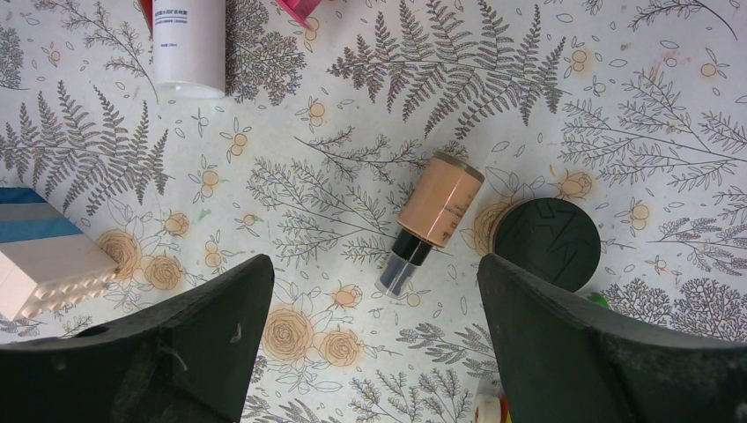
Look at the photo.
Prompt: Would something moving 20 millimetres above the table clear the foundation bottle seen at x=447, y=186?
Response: No.

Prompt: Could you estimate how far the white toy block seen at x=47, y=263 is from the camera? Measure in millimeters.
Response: 249 millimetres.

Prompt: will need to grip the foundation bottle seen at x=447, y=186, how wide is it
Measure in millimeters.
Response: 34 millimetres.

